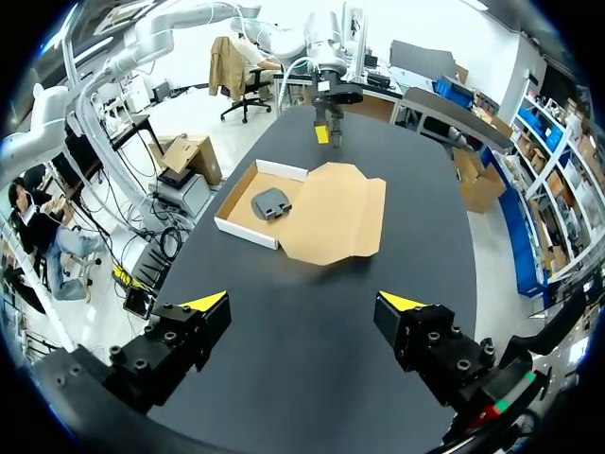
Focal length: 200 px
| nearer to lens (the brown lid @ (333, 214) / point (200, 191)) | the brown lid @ (333, 214) |
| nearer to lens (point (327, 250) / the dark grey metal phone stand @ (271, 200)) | point (327, 250) |
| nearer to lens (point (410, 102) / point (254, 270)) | point (254, 270) |
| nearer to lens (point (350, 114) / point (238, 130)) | point (350, 114) |
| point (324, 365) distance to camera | 0.274 metres |
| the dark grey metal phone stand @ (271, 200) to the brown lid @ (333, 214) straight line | 0.143 metres |
